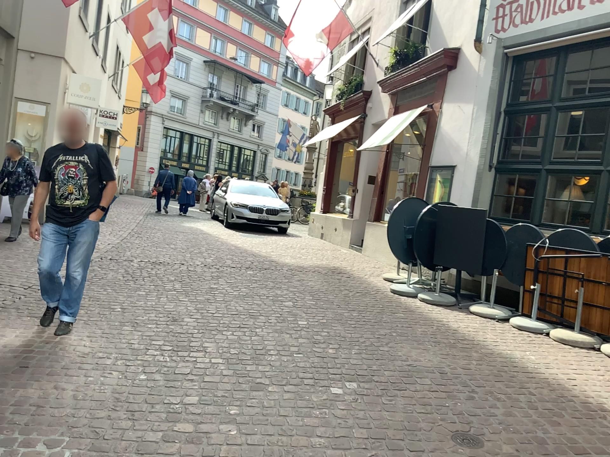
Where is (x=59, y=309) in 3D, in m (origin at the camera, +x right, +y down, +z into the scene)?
(-1.90, 0.64, 4.02)

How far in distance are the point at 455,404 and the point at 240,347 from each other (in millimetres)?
1622

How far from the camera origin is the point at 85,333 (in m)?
3.94

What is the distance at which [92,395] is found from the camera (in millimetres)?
2910

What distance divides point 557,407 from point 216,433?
2216 millimetres

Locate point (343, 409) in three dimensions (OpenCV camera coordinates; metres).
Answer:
(0.25, 1.07, 3.00)

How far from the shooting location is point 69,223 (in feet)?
12.6

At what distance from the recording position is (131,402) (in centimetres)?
287

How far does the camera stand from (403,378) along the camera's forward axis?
3.56m

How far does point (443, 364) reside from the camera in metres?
3.93

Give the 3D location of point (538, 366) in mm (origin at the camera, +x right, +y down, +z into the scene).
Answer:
(1918, 1110, 4094)

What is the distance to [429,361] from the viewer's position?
3955 millimetres

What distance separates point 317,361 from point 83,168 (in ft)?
7.42

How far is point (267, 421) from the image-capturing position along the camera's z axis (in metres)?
2.77

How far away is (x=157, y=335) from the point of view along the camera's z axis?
4043 mm

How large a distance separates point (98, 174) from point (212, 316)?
5.42ft
